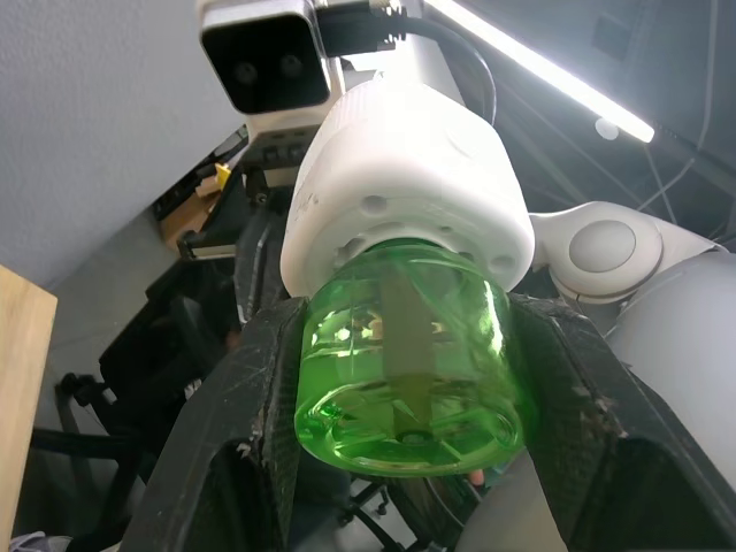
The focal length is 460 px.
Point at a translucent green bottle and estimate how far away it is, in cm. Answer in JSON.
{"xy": [409, 391], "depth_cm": 7.4}
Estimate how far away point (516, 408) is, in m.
0.074
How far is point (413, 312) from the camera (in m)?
0.079
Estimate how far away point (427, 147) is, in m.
0.093
